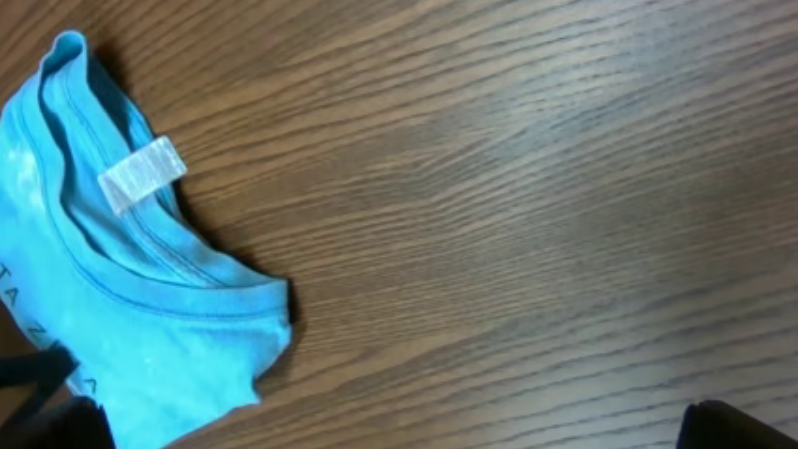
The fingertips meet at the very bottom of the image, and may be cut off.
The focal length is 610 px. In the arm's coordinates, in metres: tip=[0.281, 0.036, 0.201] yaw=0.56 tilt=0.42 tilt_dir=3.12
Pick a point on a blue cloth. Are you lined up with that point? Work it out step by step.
Blue cloth: pixel (117, 286)
Where the gripper would land: (553, 198)
Gap right in the image ≈ -0.231 m
Gap up in the image ≈ -0.058 m
Image right, in the arm's axes = (cos(yaw), sin(yaw)) = (cos(0.56), sin(0.56)) = (0.847, 0.531)
Image up, in the arm's axes = (-sin(yaw), cos(yaw)) = (-0.531, 0.847)
Move = gap right × image right + gap up × image up = -0.231 × (0.847, 0.531) + (-0.058) × (-0.531, 0.847) = (-0.165, -0.172) m
Goal = tip + move = (0.281, 0.036) + (-0.165, -0.172) = (0.116, -0.136) m
Length of the move = √((-0.165)² + (-0.172)²) = 0.238 m
Lined up (within 0.02 m)? 0.238 ≥ 0.02, so no
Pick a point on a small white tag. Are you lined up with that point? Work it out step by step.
Small white tag: pixel (149, 170)
Where the gripper would land: (553, 198)
Gap right in the image ≈ -0.232 m
Gap up in the image ≈ 0.004 m
Image right, in the arm's axes = (cos(yaw), sin(yaw)) = (cos(0.56), sin(0.56)) = (0.847, 0.531)
Image up, in the arm's axes = (-sin(yaw), cos(yaw)) = (-0.531, 0.847)
Move = gap right × image right + gap up × image up = -0.232 × (0.847, 0.531) + 0.004 × (-0.531, 0.847) = (-0.199, -0.120) m
Goal = tip + move = (0.281, 0.036) + (-0.199, -0.120) = (0.082, -0.084) m
Length of the move = √((-0.199)² + (-0.120)²) = 0.232 m
Lined up (within 0.02 m)? 0.232 ≥ 0.02, so no
